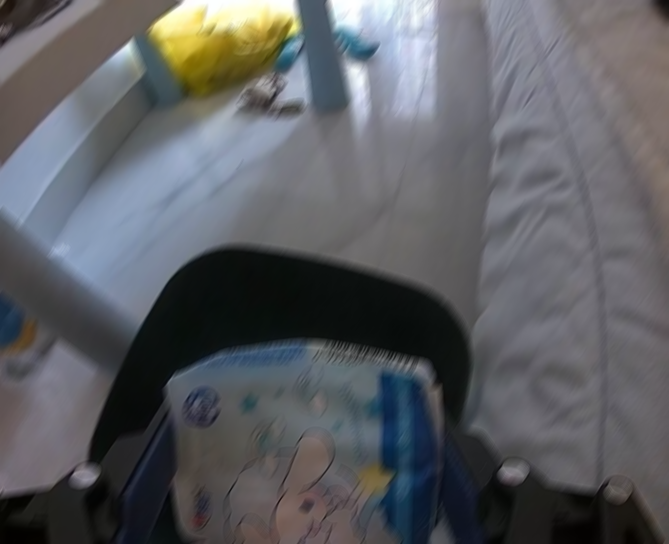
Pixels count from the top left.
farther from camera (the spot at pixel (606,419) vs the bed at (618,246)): The bed at (618,246).
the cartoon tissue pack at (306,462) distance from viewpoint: 8.9 cm.
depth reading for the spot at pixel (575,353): 12.4 cm.
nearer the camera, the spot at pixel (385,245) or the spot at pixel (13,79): The spot at pixel (13,79).
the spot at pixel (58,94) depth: 20.0 cm.
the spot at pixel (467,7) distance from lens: 109.0 cm.
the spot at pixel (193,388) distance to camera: 9.9 cm.
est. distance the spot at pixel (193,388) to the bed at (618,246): 15.4 cm.
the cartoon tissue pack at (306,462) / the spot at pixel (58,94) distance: 27.4 cm.
